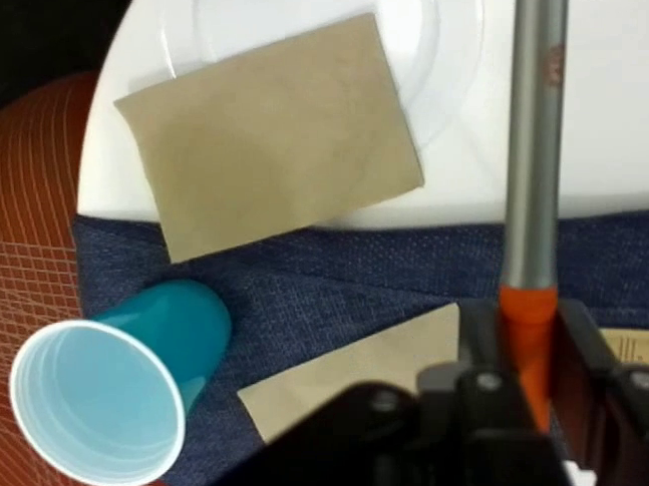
Lengthwise, the brown napkin at (272, 132) comes in at around 159 mm.
For the brown napkin at (272, 132), the width is 104 mm.
Looking through the camera, the brown napkin at (272, 132) is about 424 mm away.
